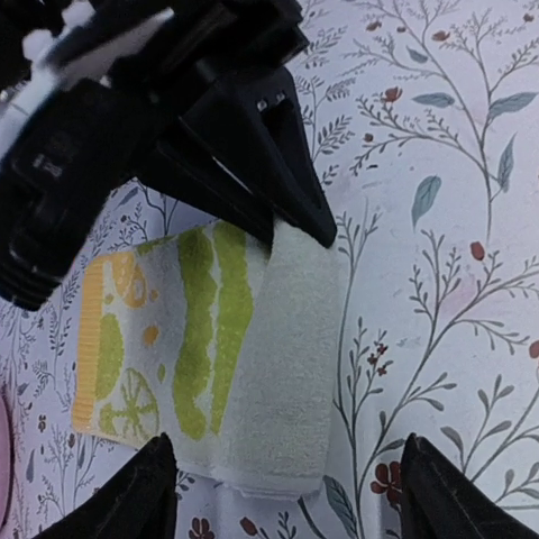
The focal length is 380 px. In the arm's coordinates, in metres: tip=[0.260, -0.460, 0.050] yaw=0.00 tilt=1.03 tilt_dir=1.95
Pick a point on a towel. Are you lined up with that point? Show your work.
Towel: pixel (209, 330)
Spot straight below the gripper: (357, 452)
Error right in the image ≈ -0.064 m
Error up in the image ≈ 0.056 m
Image right, in the arm's axes = (cos(yaw), sin(yaw)) = (cos(0.00), sin(0.00)) = (1.000, 0.000)
Image up, in the arm's axes = (-sin(yaw), cos(yaw)) = (0.000, 1.000)
Move = error right × image right + error up × image up = -0.064 × (1.000, 0.000) + 0.056 × (0.000, 1.000) = (-0.064, 0.056) m
Goal = tip + move = (0.260, -0.460) + (-0.064, 0.056) = (0.196, -0.404) m
Length of the move = √((-0.064)² + 0.056²) = 0.085 m
Lined up (within 0.02 m)? 0.085 ≥ 0.02, so no
